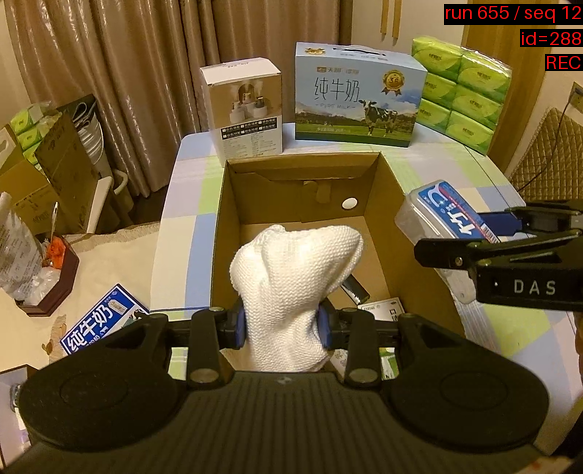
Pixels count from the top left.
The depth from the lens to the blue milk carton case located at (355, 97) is 49.9 cm.
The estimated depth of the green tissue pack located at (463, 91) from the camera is 50.4 cm.
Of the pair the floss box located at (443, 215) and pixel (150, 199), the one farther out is pixel (150, 199).
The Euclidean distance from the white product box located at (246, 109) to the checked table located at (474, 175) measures 53.0 cm.
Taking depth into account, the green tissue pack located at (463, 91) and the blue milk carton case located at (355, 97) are 30.8 cm apart.
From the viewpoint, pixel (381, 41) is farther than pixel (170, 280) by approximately 48.2 cm.
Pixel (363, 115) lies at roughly 52.9 cm from the camera.
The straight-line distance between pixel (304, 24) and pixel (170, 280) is 135.3 cm.
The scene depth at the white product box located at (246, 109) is 45.3 cm.
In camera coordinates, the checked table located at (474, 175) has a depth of 52.2 cm.
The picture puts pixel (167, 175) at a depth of 158.6 cm.
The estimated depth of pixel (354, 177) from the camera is 36.8 cm.
